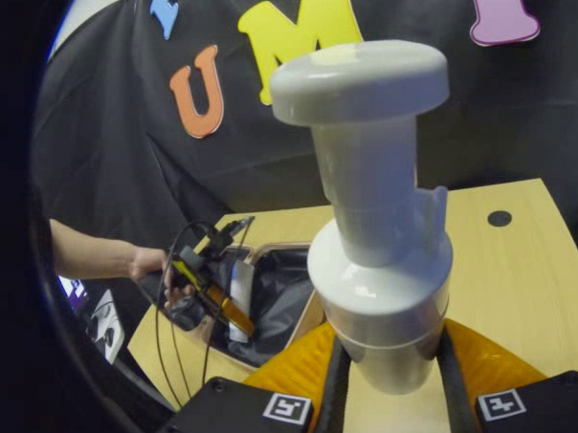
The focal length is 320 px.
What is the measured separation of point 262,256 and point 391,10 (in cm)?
68.6

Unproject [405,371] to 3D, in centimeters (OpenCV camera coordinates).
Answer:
(4.2, 7.2, 10.7)

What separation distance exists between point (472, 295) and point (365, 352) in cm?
45.0

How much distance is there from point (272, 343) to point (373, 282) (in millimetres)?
527

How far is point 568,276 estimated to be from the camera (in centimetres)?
35.2

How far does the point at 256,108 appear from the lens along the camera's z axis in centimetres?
85.8

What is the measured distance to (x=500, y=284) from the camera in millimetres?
427

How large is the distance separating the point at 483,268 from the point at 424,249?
20.05 inches

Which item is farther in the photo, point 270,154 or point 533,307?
point 270,154

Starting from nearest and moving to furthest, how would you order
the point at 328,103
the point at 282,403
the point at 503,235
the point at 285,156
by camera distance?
1. the point at 328,103
2. the point at 282,403
3. the point at 503,235
4. the point at 285,156

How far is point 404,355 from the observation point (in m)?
0.094

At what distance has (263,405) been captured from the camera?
0.248 ft

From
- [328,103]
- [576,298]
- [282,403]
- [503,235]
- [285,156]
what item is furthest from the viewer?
[285,156]

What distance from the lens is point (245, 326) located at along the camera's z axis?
55.7 cm

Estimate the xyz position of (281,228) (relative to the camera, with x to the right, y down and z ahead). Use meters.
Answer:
(-0.023, 0.042, 0.979)

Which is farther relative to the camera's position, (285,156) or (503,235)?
(285,156)

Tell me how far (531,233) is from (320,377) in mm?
587

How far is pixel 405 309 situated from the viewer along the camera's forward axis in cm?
7.4

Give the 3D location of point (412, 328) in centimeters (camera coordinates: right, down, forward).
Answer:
(3.4, 3.8, 8.2)

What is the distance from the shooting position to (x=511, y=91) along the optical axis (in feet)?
1.667

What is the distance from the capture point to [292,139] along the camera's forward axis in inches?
34.23

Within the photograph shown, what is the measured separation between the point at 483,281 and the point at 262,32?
2.733 feet
